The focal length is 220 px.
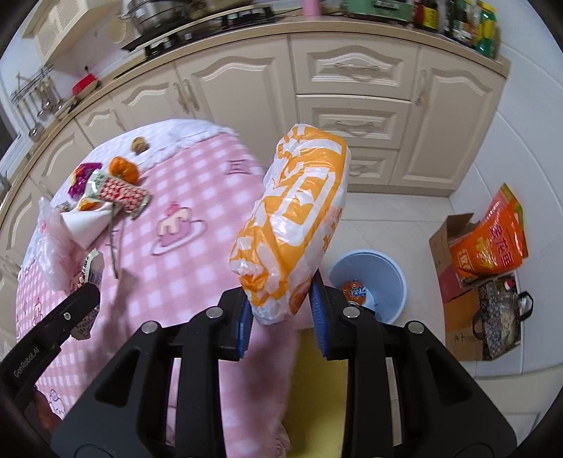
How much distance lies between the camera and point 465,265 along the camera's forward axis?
23.72 inches

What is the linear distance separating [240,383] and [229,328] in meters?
0.06

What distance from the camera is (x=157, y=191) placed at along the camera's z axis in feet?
0.67

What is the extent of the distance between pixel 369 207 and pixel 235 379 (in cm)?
101.9

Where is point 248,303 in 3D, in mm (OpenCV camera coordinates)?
(-15, 37, 88)

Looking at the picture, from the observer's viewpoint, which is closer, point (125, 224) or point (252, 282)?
point (252, 282)

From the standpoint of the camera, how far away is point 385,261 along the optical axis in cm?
59.4

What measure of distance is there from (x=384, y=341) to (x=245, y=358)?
0.08m

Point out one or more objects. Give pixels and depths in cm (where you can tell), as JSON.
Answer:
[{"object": "pale blue trash bin", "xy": [368, 285], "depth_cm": 75.5}, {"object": "checkered tube", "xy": [121, 194], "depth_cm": 17.7}, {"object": "orange fruit", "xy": [123, 169], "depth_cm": 19.5}, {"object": "purple wrapper", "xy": [83, 178]}, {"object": "orange-and-white plastic bag", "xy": [292, 226], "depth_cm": 9.1}, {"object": "cardboard box", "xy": [440, 249], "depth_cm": 71.4}]

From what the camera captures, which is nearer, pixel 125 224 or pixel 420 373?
pixel 420 373

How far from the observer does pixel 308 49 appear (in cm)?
51.0

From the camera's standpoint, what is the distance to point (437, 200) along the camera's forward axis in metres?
0.96

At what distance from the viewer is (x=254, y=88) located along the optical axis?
647 millimetres

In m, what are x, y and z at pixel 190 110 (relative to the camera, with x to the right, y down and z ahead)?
(-0.368, -0.420, 0.731)

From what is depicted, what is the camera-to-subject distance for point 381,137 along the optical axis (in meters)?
0.74

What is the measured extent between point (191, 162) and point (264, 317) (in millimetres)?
193

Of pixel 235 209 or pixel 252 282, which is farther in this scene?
pixel 235 209

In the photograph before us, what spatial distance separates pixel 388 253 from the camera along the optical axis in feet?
2.84
